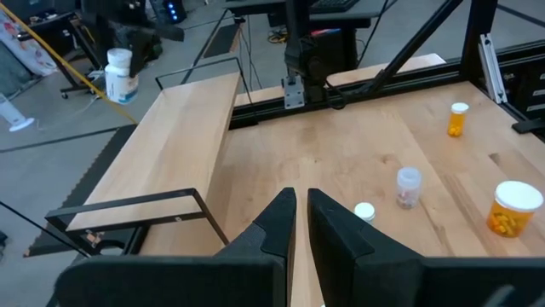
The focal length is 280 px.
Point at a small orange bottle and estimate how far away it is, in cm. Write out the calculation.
Position in the image: (458, 109)
Opposite edges: (452, 135), (461, 102)
Size in the image = √((461 - 452)² + (135 - 102)²) = 34 px
Actual size ≈ 6.3 cm
Depth = focal length · actual size / size in the image = 280 · 6.3 / 34 = 51.9 cm
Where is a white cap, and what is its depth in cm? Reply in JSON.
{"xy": [519, 197], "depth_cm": 33.0}
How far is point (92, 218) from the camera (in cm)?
36.0
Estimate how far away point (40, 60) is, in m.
4.408
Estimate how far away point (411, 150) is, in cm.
52.1
